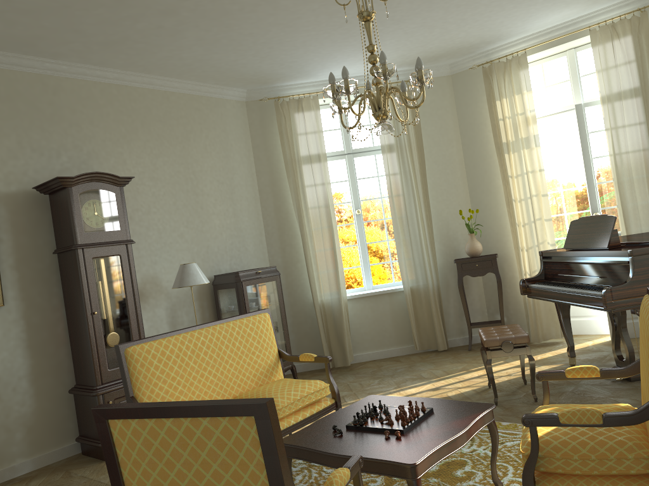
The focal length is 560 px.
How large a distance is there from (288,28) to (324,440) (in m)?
3.86

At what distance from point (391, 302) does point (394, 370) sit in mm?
1045

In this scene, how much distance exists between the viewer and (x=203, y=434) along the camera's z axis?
1712mm

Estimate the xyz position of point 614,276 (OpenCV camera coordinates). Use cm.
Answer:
(225, 26, 436)

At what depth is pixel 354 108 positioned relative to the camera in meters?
7.53

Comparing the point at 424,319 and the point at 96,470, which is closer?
the point at 96,470

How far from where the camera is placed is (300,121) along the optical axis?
23.0ft

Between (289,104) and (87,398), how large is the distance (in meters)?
4.09

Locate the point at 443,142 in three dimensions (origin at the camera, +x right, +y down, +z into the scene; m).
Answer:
(1.55, -1.30, 7.29)

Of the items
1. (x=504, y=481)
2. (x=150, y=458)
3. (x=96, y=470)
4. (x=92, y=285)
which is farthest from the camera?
(x=92, y=285)

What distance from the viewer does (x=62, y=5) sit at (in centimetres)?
423

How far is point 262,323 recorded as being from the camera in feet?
14.3

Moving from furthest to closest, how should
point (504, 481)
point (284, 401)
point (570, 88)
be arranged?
point (570, 88), point (284, 401), point (504, 481)

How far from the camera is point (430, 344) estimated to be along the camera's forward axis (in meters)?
7.10

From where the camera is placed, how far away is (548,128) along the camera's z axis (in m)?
6.88

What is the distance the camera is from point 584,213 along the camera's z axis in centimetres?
671

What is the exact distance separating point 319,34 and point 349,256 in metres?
2.99

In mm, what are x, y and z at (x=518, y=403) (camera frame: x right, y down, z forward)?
(1593, 1322, 4624)

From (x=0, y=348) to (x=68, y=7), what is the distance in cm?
281

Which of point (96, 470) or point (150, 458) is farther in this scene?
point (96, 470)

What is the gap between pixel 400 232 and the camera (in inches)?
278

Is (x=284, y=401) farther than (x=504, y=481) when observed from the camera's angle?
Yes

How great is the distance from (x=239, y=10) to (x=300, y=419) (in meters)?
3.35
